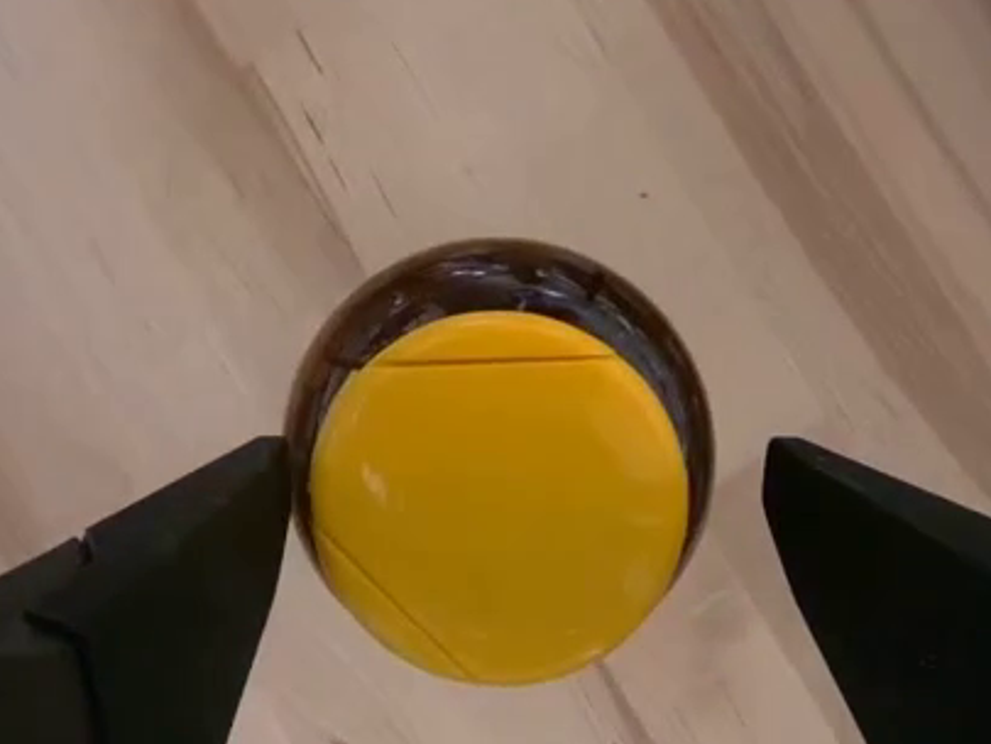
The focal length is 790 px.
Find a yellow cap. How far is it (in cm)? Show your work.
Position in the image: (497, 471)
Endpoints: (311, 496), (686, 496)
Size in pixels = 686 - 311 = 375 px
Actual size ~ 4.6 cm
Distance = focal length * actual size / size in pixels = 790 * 4.6 / 375 = 9.7 cm
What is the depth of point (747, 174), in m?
0.23
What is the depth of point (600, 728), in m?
0.23
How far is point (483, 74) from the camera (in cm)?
23.0
